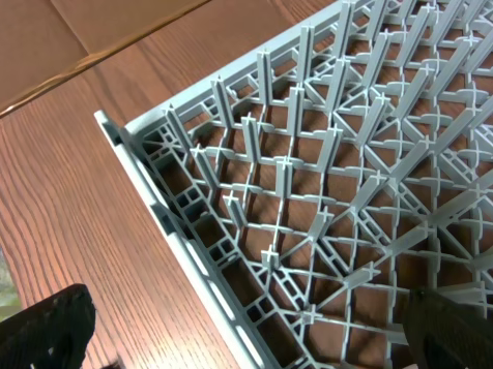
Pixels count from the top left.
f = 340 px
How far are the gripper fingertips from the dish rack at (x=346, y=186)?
Roughly 28.6 centimetres.
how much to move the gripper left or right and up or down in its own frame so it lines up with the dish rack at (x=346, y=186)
Right by 10.8 centimetres and down by 8.5 centimetres.
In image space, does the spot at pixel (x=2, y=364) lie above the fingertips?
No.
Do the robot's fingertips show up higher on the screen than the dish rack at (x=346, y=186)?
No.
